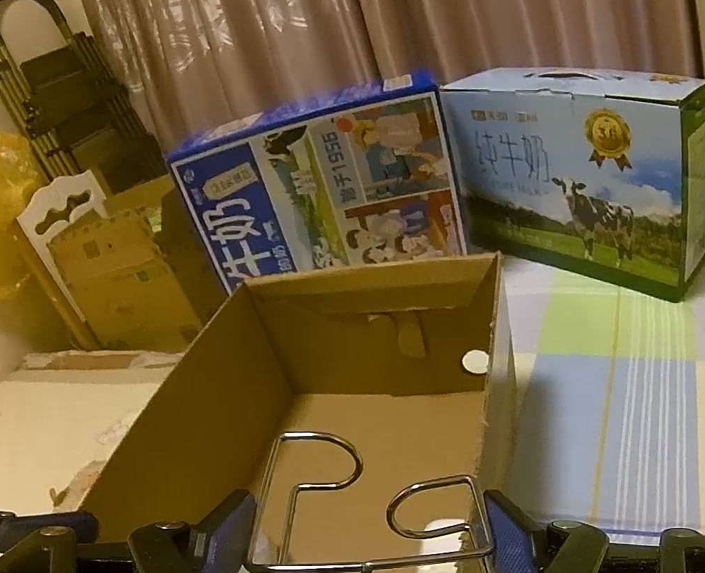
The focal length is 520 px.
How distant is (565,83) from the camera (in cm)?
46.1

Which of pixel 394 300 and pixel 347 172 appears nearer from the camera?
pixel 394 300

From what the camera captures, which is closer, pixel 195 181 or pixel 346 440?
pixel 346 440

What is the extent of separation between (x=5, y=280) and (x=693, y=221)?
159.8cm

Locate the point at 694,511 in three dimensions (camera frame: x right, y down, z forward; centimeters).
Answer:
(22.6, 13.8, 26.9)

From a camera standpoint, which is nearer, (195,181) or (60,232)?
(195,181)

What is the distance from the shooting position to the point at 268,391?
450 mm

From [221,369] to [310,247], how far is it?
0.203 meters

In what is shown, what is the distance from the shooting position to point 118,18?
164.2 centimetres

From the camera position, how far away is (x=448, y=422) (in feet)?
1.331

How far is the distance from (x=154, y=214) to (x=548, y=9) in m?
1.099

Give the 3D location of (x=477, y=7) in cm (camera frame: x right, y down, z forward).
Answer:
(33.2, -78.5, 128.7)

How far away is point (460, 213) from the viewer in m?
0.525

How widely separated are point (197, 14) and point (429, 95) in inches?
55.14

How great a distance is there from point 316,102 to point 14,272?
1.224m

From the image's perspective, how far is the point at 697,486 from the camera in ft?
0.929

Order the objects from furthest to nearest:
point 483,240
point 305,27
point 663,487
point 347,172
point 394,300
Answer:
point 305,27 > point 483,240 > point 347,172 > point 394,300 > point 663,487

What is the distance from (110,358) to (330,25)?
3.656 ft

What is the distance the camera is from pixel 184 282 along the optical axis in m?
1.187

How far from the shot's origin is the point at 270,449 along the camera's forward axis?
43.7 centimetres

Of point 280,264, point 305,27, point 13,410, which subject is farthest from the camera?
point 305,27

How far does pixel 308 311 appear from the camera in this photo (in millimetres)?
428

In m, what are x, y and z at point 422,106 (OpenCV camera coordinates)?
(0.063, -0.169, 0.469)
